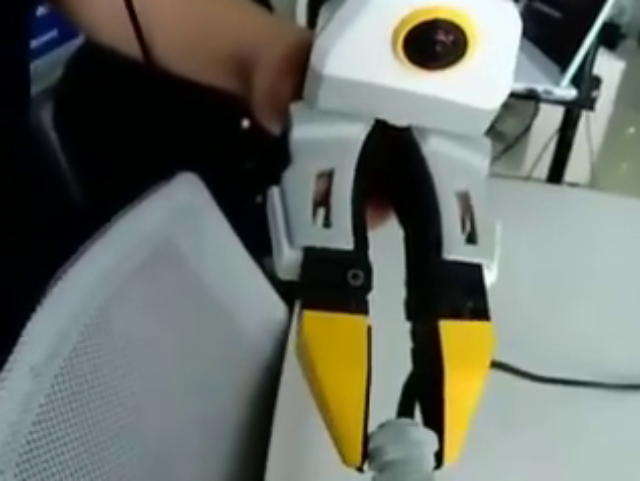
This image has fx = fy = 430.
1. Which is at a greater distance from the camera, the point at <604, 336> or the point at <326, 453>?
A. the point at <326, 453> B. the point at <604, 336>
B
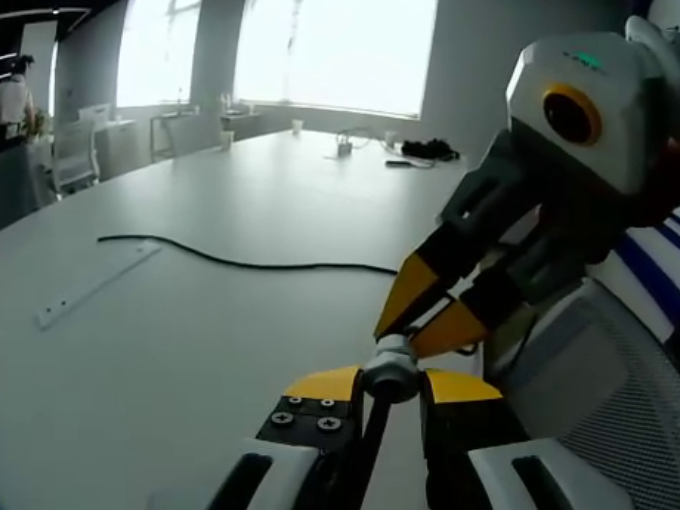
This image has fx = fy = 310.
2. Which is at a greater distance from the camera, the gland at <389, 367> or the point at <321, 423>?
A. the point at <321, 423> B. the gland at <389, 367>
B
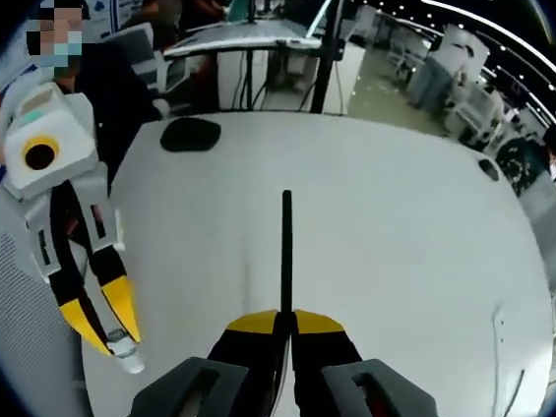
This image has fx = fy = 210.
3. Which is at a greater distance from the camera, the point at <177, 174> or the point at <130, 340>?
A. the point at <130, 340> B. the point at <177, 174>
B
